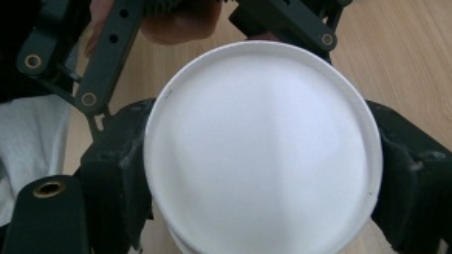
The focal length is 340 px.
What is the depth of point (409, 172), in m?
0.071
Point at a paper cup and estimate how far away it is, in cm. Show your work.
Position in the image: (263, 163)
Edge pixels: (159, 209), (365, 106)
Size in pixels = √((365 − 159)² + (209 − 106)²) = 230 px
Real size ≈ 5.3 cm
Depth = focal length × real size / size in pixels = 340 × 5.3 / 230 = 7.8 cm
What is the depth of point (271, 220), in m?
0.075
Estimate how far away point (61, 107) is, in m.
0.327
